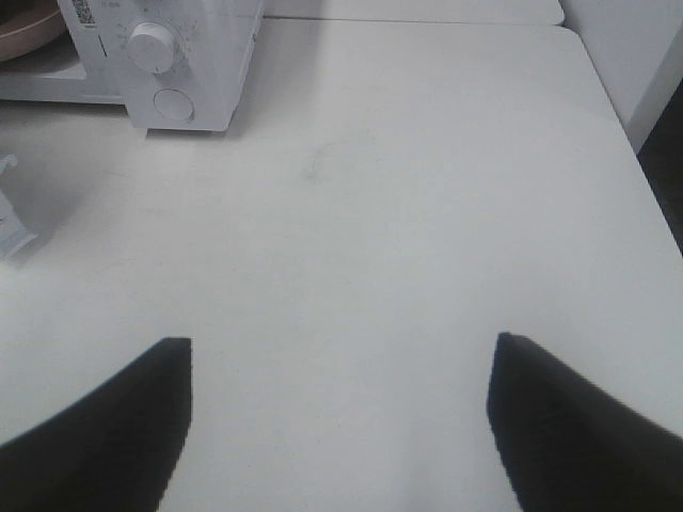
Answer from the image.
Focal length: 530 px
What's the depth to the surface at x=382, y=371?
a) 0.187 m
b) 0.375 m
b) 0.375 m
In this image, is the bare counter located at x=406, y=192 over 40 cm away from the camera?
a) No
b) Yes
b) Yes
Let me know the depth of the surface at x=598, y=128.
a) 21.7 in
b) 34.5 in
a) 21.7 in
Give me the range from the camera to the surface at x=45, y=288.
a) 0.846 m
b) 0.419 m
b) 0.419 m
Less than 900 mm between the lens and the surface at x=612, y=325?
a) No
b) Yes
b) Yes
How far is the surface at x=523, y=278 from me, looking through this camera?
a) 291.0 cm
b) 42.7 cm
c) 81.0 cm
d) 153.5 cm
b) 42.7 cm
